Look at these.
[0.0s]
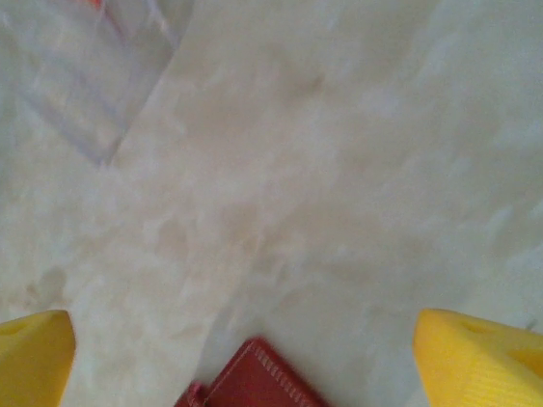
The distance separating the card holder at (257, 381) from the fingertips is 10.5 centimeters.
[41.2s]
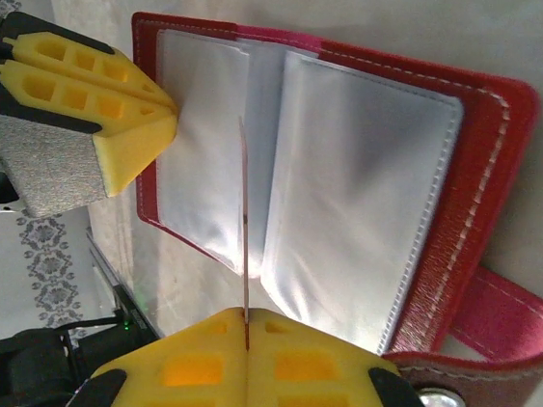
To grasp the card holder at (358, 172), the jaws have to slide right.
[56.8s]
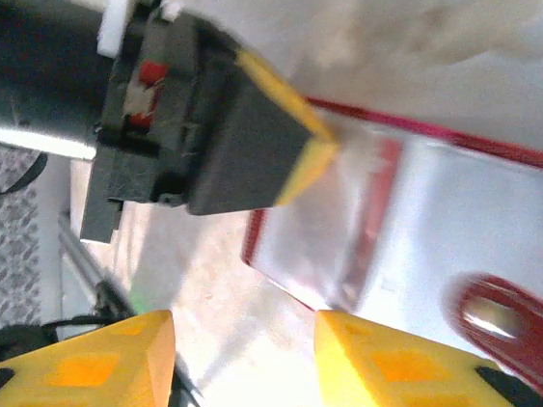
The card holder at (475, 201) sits 9.9 centimeters from the gripper's fingertips.
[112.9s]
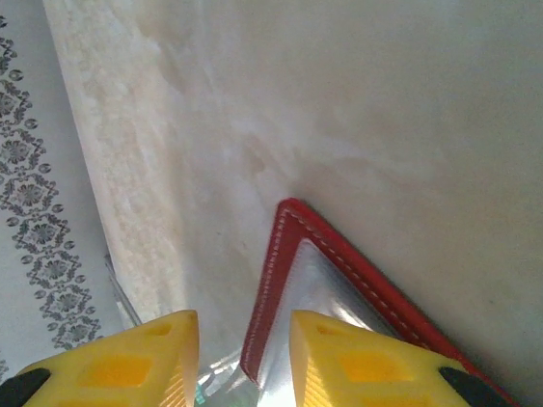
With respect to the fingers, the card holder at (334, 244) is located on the right.
